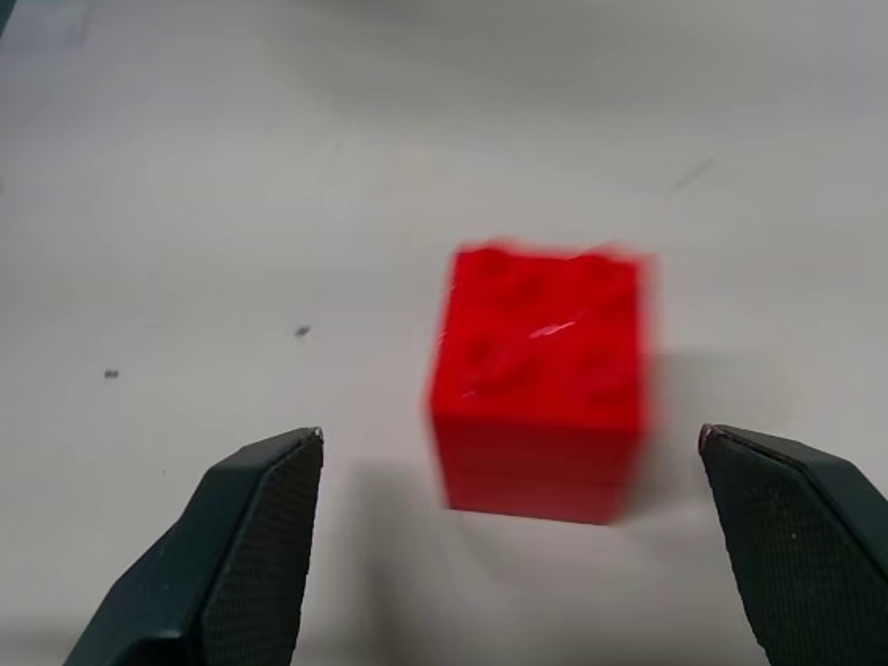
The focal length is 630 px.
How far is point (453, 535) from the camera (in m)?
0.106
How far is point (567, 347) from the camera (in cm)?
8.6
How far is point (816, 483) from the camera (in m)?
0.073
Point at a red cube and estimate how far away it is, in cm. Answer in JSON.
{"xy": [537, 387], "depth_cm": 8.4}
